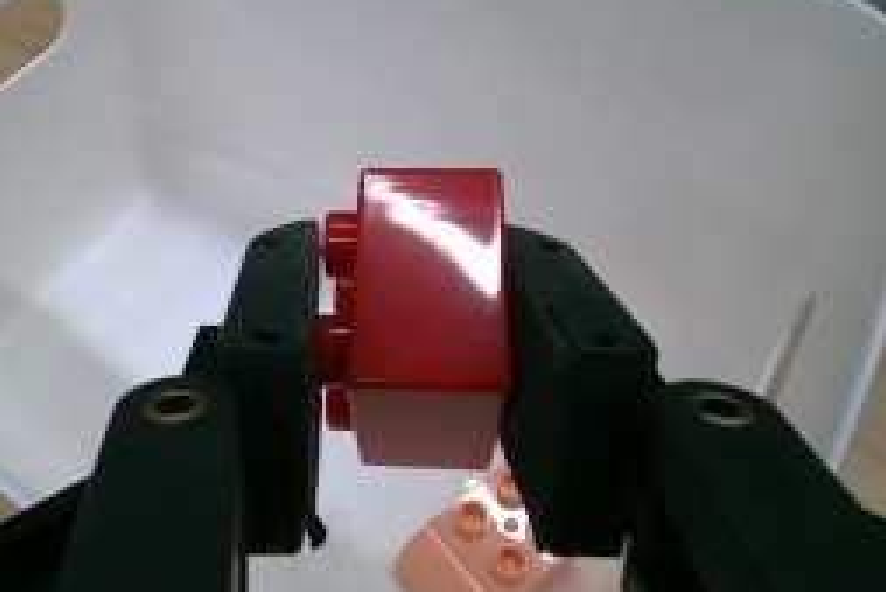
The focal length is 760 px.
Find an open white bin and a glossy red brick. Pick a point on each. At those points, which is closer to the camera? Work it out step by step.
Open white bin: at (828, 106), depth ≈ 17.6 cm
Glossy red brick: at (418, 317), depth ≈ 9.4 cm
Comparison: 9.4 < 17.6
Closer: glossy red brick
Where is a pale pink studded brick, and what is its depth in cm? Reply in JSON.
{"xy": [467, 565], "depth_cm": 22.3}
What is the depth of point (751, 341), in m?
0.21
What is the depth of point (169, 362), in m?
0.29
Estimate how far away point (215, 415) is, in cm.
7.0
